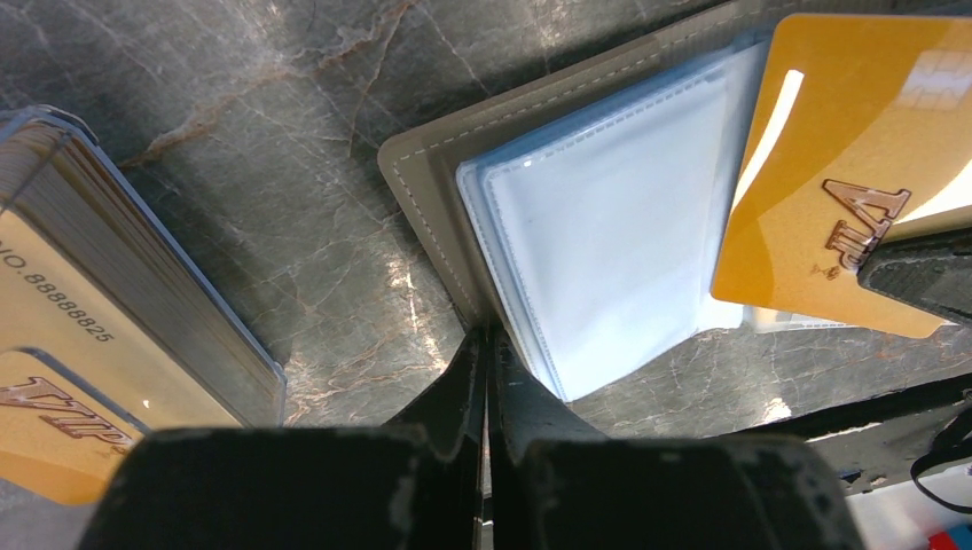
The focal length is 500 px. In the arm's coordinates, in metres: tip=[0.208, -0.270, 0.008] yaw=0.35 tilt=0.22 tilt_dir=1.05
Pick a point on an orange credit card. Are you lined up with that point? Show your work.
Orange credit card: pixel (859, 148)
Spot straight below the gripper: (485, 331)
Error right in the image ≈ 0.073 m
Error up in the image ≈ 0.067 m
Image right, in the arm's axes = (cos(yaw), sin(yaw)) = (cos(0.35), sin(0.35)) = (0.939, 0.343)
Image up, in the arm's axes = (-sin(yaw), cos(yaw)) = (-0.343, 0.939)
Move = error right · image right + error up · image up = 0.073 · (0.939, 0.343) + 0.067 · (-0.343, 0.939) = (0.046, 0.088) m
Target = tip + move = (0.208, -0.270) + (0.046, 0.088) = (0.254, -0.182) m
Length of the move = √(0.046² + 0.088²) = 0.099 m
Lined up (within 0.02 m)? 0.099 ≥ 0.02, so no
